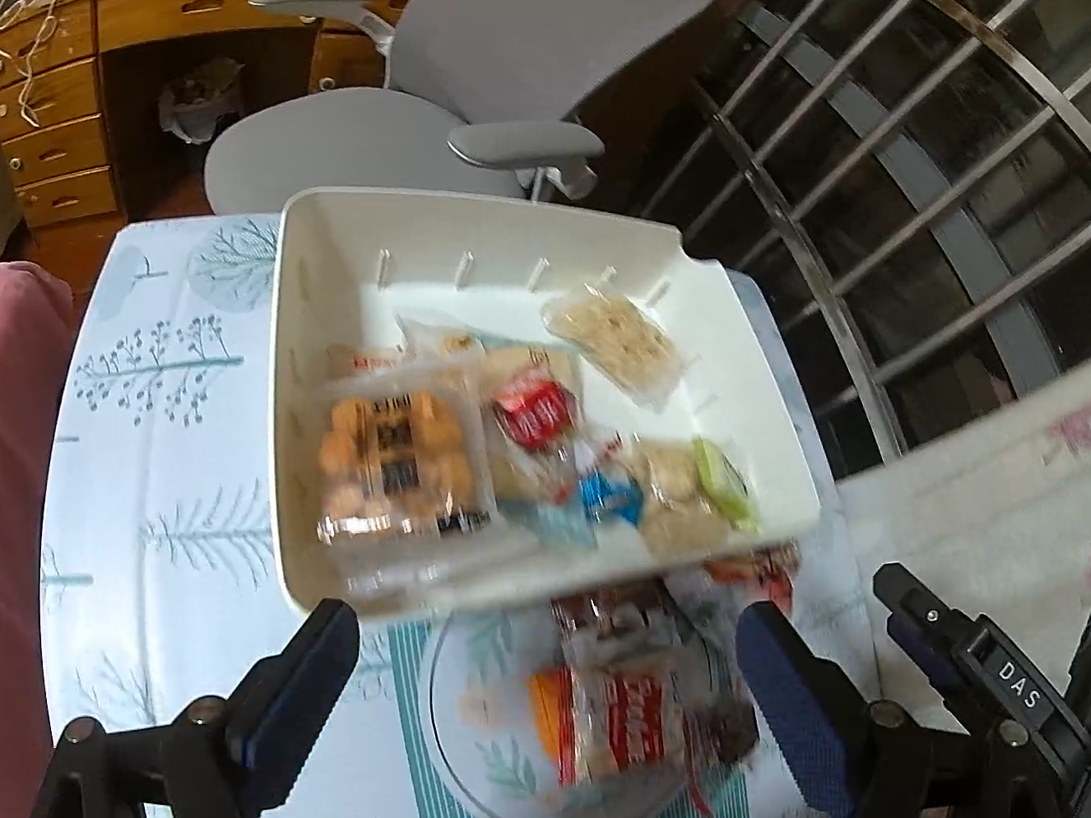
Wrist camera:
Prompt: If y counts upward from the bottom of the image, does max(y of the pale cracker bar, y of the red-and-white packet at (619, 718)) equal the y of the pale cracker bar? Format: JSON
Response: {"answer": "yes"}

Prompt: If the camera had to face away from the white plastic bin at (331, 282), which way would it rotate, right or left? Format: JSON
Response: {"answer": "right"}

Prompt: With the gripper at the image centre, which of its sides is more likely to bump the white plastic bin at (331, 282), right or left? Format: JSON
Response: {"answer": "left"}

